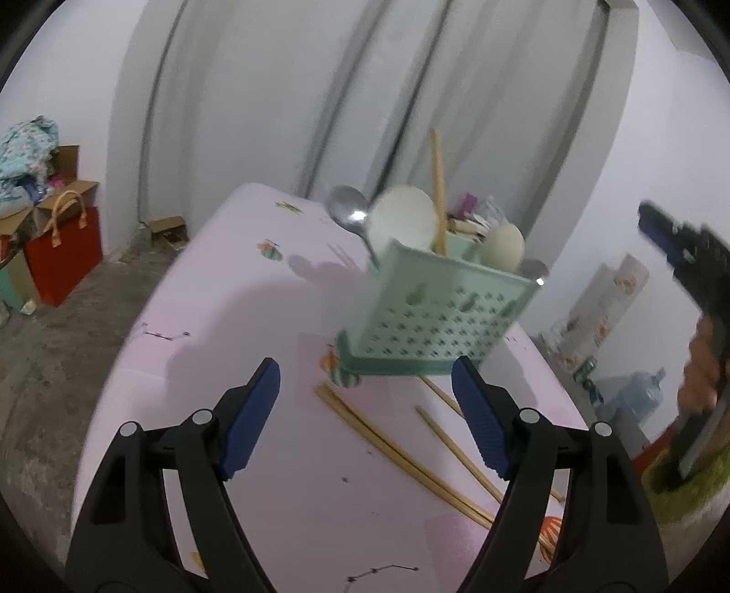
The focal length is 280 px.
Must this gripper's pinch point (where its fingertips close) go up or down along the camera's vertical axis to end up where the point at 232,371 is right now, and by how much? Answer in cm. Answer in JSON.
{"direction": "down", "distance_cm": 3.4}

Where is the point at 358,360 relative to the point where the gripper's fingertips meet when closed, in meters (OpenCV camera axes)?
(-0.008, 0.031, 0.127)

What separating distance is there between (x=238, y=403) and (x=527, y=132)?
5.430ft

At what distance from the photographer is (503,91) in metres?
0.996

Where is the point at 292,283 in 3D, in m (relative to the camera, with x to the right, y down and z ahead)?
(-0.094, -0.009, 0.344)

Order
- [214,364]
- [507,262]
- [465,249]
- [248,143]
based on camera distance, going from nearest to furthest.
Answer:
[214,364]
[507,262]
[465,249]
[248,143]

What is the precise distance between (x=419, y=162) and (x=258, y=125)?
698 mm

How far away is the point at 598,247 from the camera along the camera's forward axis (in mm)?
1193

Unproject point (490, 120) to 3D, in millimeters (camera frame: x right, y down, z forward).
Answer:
(609, -841, 1101)

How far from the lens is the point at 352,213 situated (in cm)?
23.9

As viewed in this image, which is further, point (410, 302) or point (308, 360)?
point (308, 360)

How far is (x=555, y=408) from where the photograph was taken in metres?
0.312

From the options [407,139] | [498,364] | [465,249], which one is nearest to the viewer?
[465,249]

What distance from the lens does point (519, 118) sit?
1.095 metres

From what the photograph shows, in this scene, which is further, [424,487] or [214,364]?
[214,364]

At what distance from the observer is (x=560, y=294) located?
1360 millimetres

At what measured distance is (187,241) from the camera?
3.386 feet

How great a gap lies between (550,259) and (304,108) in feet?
4.393

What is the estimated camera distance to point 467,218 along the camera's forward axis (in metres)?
1.285

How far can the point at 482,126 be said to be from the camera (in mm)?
1122

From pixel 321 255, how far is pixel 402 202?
0.717ft

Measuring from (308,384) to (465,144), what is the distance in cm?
134.8

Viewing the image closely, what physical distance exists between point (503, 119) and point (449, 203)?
55.6 cm

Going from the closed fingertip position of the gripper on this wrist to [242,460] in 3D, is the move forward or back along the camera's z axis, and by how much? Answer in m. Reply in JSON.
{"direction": "back", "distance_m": 0.065}

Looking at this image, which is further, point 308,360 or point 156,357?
point 308,360

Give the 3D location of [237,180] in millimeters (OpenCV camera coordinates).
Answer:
(-489, -416, 920)

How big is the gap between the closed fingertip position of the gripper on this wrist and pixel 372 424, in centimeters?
11.9
